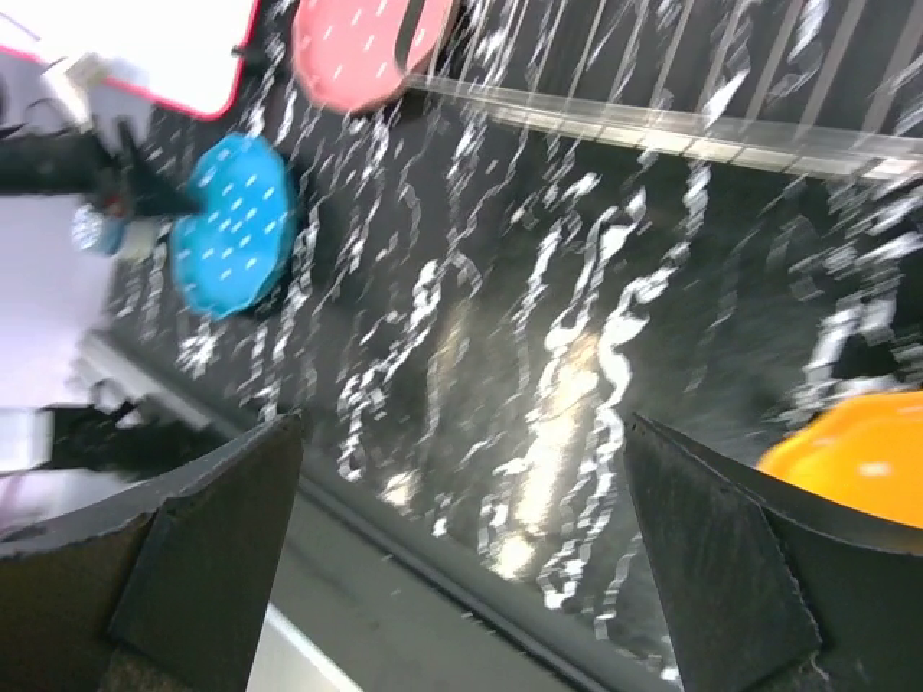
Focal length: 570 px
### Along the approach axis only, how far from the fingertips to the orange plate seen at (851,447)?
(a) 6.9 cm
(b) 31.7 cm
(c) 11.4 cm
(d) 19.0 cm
a

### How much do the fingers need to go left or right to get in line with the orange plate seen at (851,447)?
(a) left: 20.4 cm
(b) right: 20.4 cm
b

